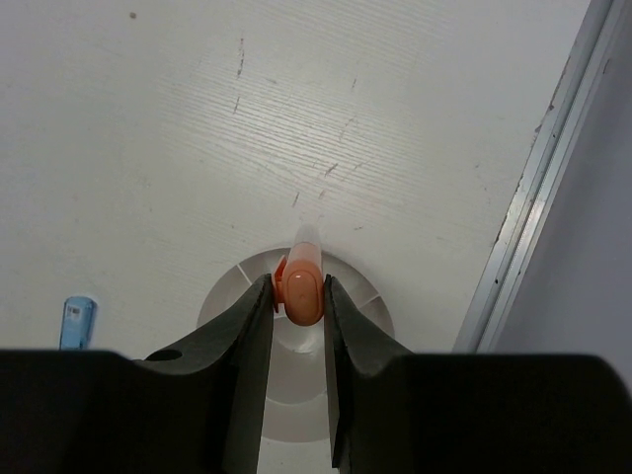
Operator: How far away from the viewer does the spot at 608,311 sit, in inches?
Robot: 10.9 in
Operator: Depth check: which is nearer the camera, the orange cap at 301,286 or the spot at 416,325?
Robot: the orange cap at 301,286
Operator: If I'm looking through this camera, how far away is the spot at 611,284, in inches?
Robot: 11.1 in
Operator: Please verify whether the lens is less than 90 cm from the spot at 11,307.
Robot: yes
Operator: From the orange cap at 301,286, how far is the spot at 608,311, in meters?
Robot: 0.260 m
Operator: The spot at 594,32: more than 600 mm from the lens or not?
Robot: no
